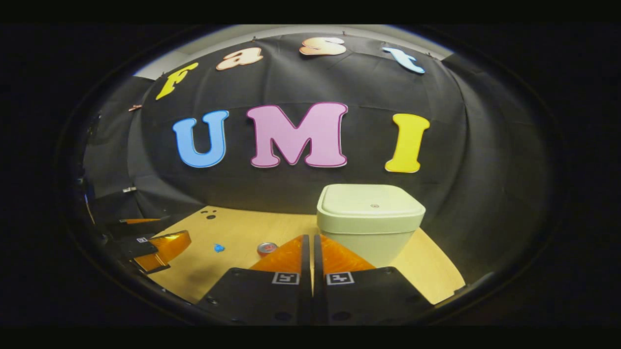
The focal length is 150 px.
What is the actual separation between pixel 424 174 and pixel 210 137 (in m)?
0.985

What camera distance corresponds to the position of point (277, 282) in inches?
2.18

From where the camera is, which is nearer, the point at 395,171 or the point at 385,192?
the point at 385,192

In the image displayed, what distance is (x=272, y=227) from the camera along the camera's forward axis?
2.033 feet

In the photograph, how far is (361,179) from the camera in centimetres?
57.6

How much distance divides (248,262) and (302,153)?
0.479 m

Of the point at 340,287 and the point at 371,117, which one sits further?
the point at 371,117

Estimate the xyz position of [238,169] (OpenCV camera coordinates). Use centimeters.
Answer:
(-31.1, -3.2, 59.3)

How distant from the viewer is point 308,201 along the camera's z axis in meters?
0.641

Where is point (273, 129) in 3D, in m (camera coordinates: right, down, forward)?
(-0.136, -0.189, 0.514)

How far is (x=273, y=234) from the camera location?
56.5 centimetres

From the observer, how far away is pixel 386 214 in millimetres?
222

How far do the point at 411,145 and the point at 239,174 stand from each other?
2.452 ft

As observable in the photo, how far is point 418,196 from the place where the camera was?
0.579m

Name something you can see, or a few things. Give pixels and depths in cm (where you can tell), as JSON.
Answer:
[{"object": "small blue crumpled scrap", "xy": [219, 247], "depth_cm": 40.5}, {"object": "can", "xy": [266, 248]}, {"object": "bin", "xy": [369, 229], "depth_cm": 22.8}]

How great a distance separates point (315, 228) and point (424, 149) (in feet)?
2.087

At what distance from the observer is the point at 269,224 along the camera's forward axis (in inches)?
25.23
